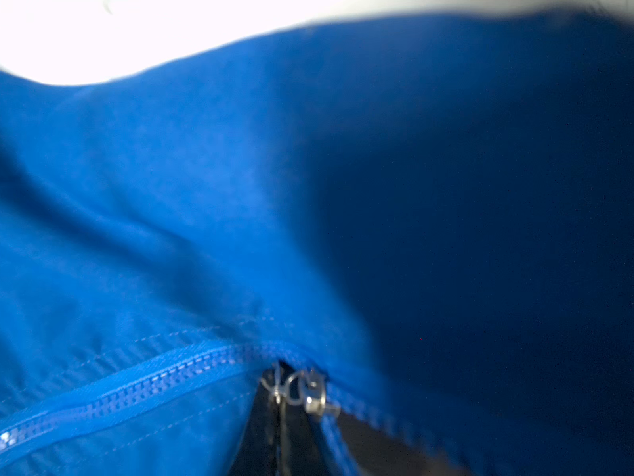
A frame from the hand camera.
How far is the surface at 177,394 away from the metal slider seen at 314,398? Report lengths in centimeters. Round it.
=> Close to 6 cm.
Compute the depth of the metal slider seen at 314,398 in camera coordinates. Report lengths in centimeters. Round it.
=> Maybe 9 cm.
how far is the closed zipper teeth seen at 109,398 from the surface at 31,438 in real life
Report lengths in centimeters. Round it.
=> I'd say 3 cm.
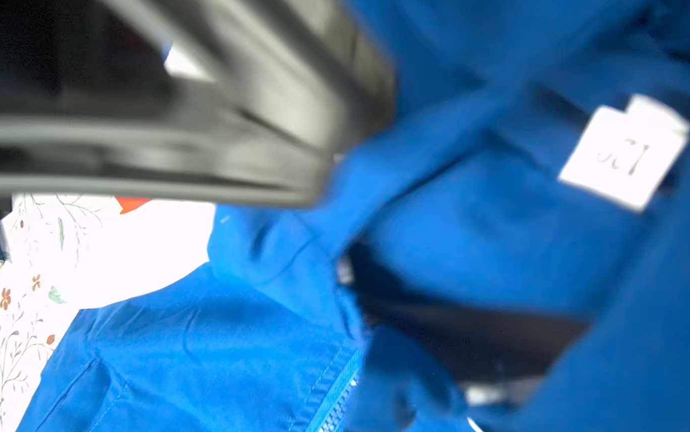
How far is the surface at 67,228 away from the surface at 154,417? Report lengths in centimeters. Round it.
=> Close to 19 cm.
Compute the depth of the surface at 91,204 in camera coordinates. Report lengths in centimeters. Round it.
=> Maybe 30 cm.
how far is the surface at 150,413 from the surface at 27,256 in real life
Report lengths in centimeters. Round it.
=> I'd say 22 cm.
